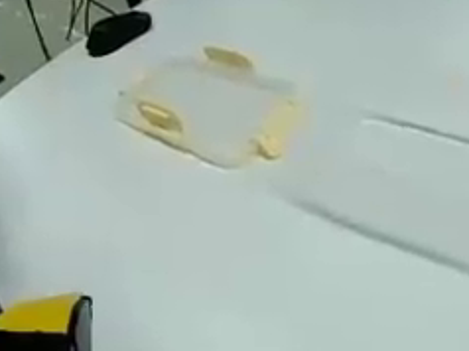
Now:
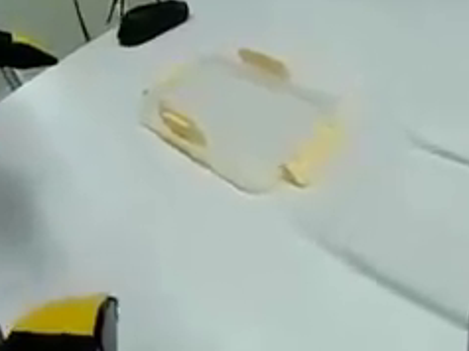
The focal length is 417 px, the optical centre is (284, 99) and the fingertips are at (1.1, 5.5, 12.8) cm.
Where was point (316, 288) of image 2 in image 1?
[295, 241]
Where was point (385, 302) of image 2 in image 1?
[357, 247]
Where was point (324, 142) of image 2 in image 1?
[290, 121]
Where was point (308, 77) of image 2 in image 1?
[270, 68]
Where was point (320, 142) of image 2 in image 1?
[286, 121]
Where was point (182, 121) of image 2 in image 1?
[161, 112]
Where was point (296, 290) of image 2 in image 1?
[278, 244]
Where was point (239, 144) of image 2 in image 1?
[212, 128]
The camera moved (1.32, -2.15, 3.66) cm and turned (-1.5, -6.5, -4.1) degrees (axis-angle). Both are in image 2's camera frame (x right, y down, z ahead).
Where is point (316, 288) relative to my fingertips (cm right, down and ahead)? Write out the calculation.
In image 1: (295, 241)
Lens distortion: too large to triangulate
Depth by eye ≈ 21.8 cm
Right of the camera ≈ 1.8 cm
Down from the camera ≈ 10.7 cm
From the fingertips = (right, down, depth) − fingertips = (1.8, 10.7, 21.8) − (1.1, 5.5, 12.8) = (0.7, 5.2, 9.0) cm
Between the fingers? no
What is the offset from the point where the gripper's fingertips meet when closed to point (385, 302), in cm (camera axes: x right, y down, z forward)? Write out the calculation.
In image 1: (357, 247)
Lens distortion: too large to triangulate
Depth by eye ≈ 20.3 cm
Right of the camera ≈ 5.5 cm
Down from the camera ≈ 11.1 cm
From the fingertips = (right, down, depth) − fingertips = (5.5, 11.1, 20.3) − (1.1, 5.5, 12.8) = (4.4, 5.6, 7.5) cm
Between the fingers? no
